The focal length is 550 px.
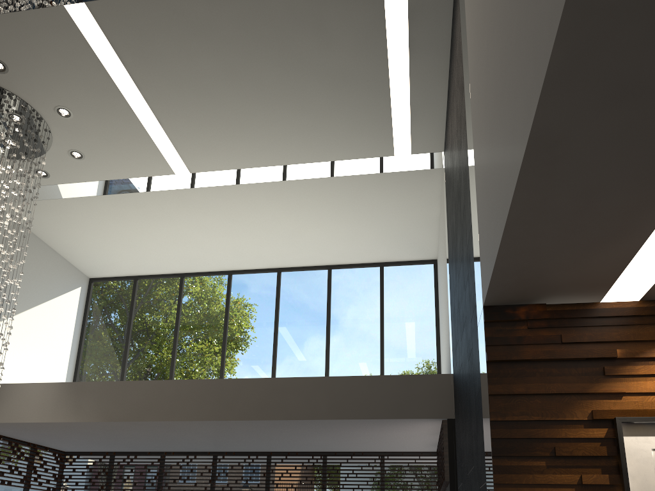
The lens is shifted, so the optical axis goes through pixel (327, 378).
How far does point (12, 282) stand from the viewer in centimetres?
565

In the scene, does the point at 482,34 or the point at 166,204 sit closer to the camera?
the point at 482,34

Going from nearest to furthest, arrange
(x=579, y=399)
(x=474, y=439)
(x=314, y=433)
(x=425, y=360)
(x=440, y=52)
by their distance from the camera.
(x=579, y=399)
(x=474, y=439)
(x=440, y=52)
(x=314, y=433)
(x=425, y=360)

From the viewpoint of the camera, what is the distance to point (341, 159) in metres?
6.66

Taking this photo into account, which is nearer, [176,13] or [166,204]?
[176,13]

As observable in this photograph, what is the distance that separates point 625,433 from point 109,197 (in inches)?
279

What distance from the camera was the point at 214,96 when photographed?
5.75m

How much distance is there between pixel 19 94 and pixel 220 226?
299 centimetres

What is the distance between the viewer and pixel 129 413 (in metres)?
6.49

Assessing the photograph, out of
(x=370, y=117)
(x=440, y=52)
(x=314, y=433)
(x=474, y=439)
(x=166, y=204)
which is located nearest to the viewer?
(x=474, y=439)

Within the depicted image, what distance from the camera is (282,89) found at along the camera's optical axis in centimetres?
565

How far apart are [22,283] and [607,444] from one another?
824 centimetres

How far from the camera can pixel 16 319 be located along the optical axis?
26.5ft

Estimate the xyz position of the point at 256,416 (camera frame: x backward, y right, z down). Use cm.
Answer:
(-623, -81, 44)

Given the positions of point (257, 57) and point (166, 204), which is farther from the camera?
point (166, 204)

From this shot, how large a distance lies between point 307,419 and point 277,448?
2.12 metres

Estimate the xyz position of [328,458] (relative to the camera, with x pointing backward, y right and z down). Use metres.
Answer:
(-8.32, 0.01, 1.21)

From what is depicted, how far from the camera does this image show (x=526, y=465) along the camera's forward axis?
281 cm

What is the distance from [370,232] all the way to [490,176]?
18.5ft

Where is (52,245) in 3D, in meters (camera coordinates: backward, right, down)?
(-8.83, -4.40, -2.12)

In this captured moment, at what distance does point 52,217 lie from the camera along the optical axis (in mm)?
8043

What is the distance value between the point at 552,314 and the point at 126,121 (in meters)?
5.30

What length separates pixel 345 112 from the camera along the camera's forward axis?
19.5 ft
